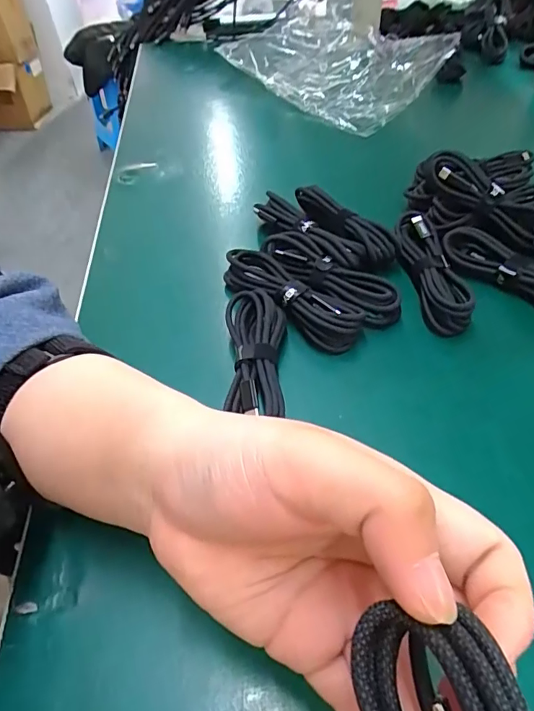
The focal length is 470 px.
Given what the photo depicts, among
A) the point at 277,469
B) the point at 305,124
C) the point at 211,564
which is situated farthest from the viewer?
the point at 305,124

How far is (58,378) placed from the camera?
20.5 cm

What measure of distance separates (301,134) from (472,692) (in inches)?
20.91

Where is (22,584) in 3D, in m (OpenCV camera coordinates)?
(-0.115, 0.108, 0.219)

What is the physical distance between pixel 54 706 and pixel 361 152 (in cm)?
54.2

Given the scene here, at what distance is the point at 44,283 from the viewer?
26.8 cm

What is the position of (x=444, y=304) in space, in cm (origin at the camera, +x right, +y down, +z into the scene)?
(11.4, -3.3, 30.1)

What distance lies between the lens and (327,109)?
0.562m

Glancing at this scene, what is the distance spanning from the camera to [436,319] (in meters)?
0.313

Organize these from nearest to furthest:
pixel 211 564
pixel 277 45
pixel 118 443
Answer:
pixel 211 564 < pixel 118 443 < pixel 277 45

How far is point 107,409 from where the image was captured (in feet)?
0.587

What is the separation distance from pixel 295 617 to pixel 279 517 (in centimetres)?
4.4

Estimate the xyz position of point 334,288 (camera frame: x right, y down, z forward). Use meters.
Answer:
(0.047, -0.046, 0.324)

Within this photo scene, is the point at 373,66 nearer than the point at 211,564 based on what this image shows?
No

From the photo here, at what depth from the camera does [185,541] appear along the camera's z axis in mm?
148

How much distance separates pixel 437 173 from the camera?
1.224ft

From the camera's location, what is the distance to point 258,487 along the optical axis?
12.3 centimetres

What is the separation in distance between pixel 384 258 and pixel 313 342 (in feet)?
0.307

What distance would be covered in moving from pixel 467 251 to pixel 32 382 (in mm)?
320

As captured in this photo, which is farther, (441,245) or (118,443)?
(441,245)

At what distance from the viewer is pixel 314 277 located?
333 millimetres

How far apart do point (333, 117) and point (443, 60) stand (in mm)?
145

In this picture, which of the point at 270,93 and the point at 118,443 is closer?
the point at 118,443
